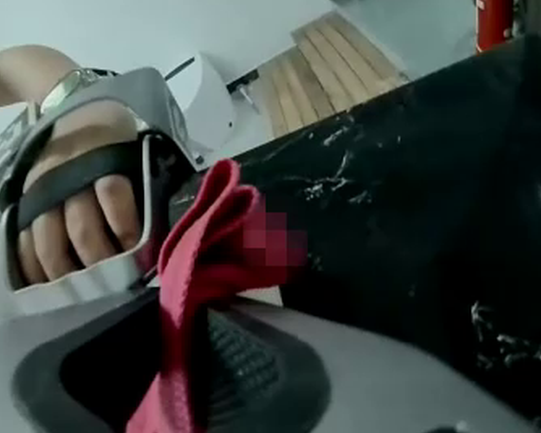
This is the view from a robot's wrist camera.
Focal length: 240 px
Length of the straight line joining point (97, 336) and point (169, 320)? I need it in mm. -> 36 millimetres
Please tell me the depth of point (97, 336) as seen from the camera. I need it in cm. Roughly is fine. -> 6 centimetres
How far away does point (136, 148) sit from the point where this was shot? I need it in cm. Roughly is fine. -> 9 centimetres
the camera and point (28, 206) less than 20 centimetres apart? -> yes
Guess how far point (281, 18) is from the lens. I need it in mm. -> 1378 millimetres
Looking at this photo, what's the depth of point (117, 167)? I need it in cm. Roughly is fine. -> 9 centimetres
